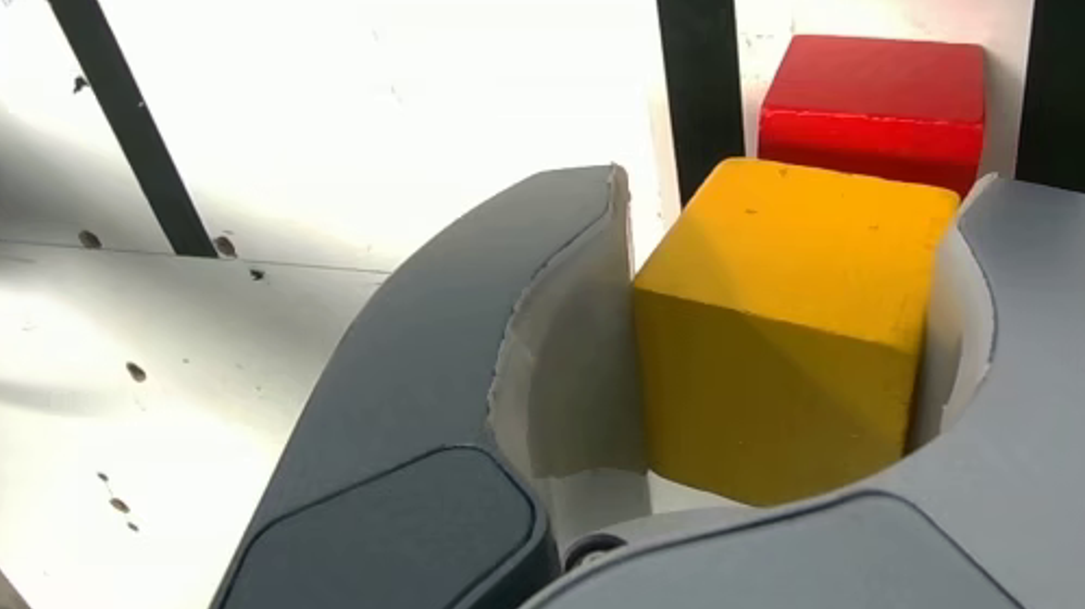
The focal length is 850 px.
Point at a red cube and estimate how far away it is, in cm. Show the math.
Position in the image: (883, 109)
Edge pixels: (773, 83), (984, 124)
Size in the image = √((984 - 773)² + (124 - 83)²) = 215 px
Actual size ≈ 3.9 cm
Distance = focal length · actual size / size in the image = 850 · 3.9 / 215 = 15.4 cm
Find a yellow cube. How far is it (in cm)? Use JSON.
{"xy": [781, 296], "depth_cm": 11.0}
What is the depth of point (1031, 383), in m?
0.072
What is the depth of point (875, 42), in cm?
18.1
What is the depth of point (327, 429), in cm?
7.9
